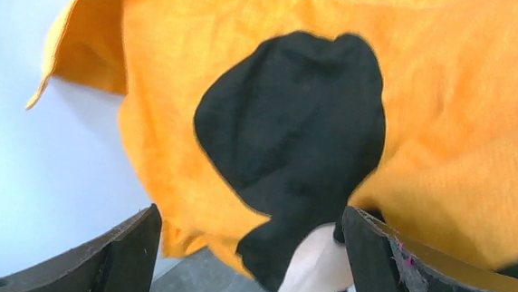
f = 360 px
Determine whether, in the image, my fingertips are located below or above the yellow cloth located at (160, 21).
The fingertips appear below the yellow cloth located at (160, 21) in the image.
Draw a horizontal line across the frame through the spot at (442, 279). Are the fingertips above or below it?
In the frame, the fingertips are above the spot at (442, 279).
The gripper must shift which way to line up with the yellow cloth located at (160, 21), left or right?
For the yellow cloth located at (160, 21), it's left.
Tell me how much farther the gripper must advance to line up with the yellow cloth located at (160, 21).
About 18.3cm along the axis.
